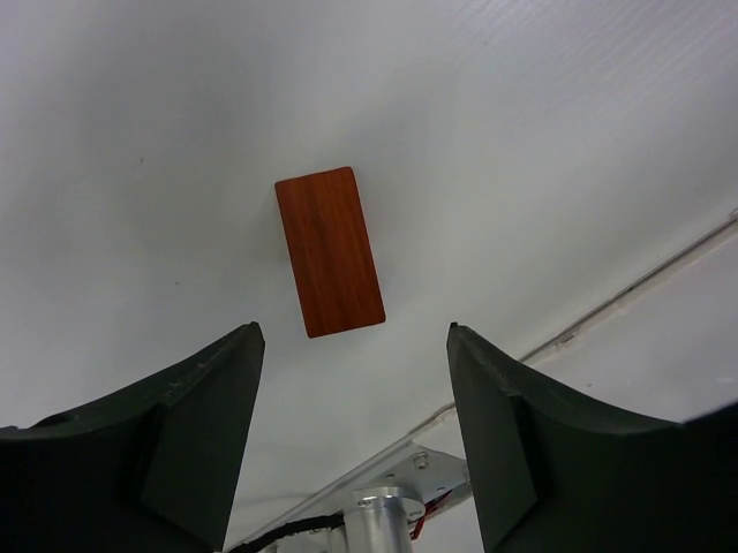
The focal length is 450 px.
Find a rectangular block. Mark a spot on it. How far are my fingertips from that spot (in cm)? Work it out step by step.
Where the fingertips would meet: pixel (352, 333), depth ~ 14.9 cm
Rectangular block: pixel (324, 225), depth ~ 16.8 cm
Ahead = object depth - fingertip depth = 16.8 - 14.9 = 1.9 cm
Right of the fingertips ~ -1.1 cm
Down from the fingertips ~ -3.8 cm
Straight-line distance = sqrt(ahead**2 + right**2 + down**2) = sqrt(1.9**2 + (-1.1)**2 + (-3.8)**2) = 4.4 cm
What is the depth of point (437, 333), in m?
0.242
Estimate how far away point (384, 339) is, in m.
0.239
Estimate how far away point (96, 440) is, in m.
0.061
